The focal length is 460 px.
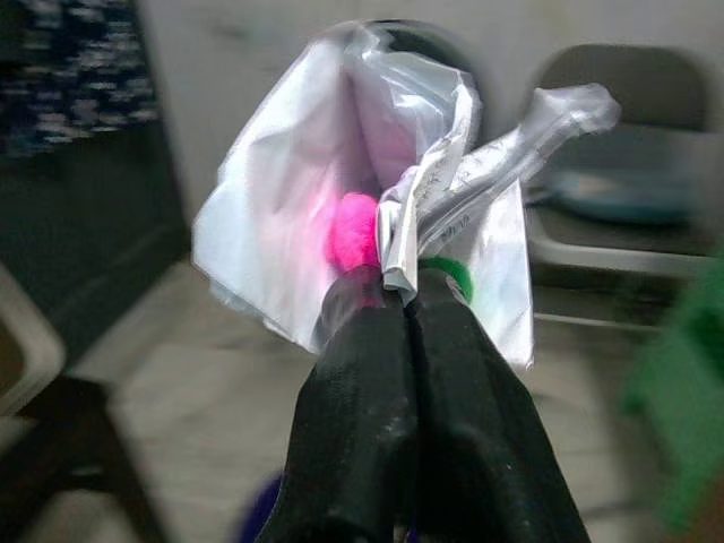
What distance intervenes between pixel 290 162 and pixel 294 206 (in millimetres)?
12

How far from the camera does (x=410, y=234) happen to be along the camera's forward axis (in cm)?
8.1

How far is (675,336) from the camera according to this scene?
896 mm

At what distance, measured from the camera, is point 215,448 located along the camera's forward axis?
0.934m

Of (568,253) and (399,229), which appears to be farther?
(568,253)

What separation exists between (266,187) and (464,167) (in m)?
0.048

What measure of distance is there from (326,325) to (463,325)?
0.026 m

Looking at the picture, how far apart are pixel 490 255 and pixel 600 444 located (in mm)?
1021

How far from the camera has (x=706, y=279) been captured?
846 mm

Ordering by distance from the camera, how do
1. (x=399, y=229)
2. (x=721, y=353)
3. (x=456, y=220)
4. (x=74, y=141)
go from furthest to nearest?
1. (x=74, y=141)
2. (x=721, y=353)
3. (x=456, y=220)
4. (x=399, y=229)

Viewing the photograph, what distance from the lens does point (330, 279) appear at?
0.110 m

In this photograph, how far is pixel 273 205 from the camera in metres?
0.113

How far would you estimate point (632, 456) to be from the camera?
3.087ft

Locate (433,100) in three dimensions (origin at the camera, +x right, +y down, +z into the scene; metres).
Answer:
(0.018, -0.043, 0.116)

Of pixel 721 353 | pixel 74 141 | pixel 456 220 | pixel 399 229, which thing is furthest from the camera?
pixel 74 141

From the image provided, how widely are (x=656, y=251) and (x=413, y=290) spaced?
0.991 m

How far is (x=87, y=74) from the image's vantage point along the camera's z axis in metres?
1.008

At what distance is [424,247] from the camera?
10.3cm

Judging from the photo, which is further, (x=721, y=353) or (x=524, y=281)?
(x=721, y=353)

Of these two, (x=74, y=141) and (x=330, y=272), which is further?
(x=74, y=141)

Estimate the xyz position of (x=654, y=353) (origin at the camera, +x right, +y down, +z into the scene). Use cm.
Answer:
(60.7, 17.0, 94.5)

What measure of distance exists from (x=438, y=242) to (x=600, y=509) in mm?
981

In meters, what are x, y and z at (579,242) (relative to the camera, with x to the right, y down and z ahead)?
(0.435, -0.057, 0.909)
